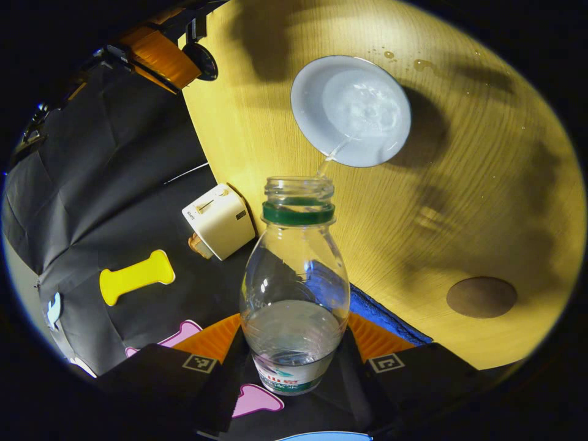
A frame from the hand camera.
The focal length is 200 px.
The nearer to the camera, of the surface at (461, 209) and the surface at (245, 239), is the surface at (461, 209).
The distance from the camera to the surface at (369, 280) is 31.2 centimetres.
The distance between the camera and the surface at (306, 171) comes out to 25.2 centimetres.
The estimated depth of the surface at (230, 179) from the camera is 52.1 centimetres.
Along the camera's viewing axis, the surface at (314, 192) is 8.3 centimetres out.
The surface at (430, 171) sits 11.8 centimetres from the camera.
